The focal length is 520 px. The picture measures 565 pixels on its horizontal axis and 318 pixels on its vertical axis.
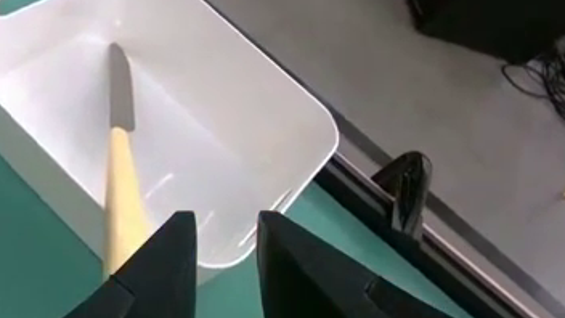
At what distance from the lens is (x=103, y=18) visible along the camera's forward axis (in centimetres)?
34.8

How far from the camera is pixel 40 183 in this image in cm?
27.1

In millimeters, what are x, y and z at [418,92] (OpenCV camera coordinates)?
(490, -249, 2074)

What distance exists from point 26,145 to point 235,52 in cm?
13.7

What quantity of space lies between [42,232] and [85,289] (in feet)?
0.13

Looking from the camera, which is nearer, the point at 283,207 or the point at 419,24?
the point at 283,207

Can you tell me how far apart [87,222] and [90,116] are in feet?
0.31

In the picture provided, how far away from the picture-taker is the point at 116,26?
14.01 inches

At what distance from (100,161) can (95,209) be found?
3.05 inches

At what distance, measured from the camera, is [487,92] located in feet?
7.55

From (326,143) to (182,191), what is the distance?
0.10m

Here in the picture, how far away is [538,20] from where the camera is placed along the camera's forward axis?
2.35 m

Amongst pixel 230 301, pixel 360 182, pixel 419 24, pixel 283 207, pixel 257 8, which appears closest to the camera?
pixel 283 207

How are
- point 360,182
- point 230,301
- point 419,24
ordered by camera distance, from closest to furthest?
1. point 230,301
2. point 360,182
3. point 419,24

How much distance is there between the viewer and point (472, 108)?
7.187 ft

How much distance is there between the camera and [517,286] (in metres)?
1.76

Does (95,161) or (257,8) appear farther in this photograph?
(257,8)

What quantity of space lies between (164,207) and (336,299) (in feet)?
0.86

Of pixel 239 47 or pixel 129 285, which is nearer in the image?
pixel 129 285

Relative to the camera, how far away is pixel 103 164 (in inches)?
12.48

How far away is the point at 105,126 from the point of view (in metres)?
0.33

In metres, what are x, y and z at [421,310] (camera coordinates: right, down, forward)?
(0.017, 0.019, 0.072)

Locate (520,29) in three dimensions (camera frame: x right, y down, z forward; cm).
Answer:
(97.5, -54.1, 239.1)
